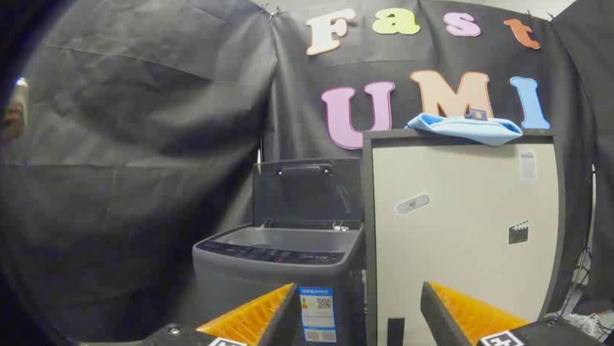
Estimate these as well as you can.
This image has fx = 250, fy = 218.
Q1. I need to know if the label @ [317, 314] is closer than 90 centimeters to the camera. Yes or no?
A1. yes

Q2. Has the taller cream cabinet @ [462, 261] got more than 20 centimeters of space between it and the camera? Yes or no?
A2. yes

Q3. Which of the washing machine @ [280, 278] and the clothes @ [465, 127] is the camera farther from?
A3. The washing machine is further away.

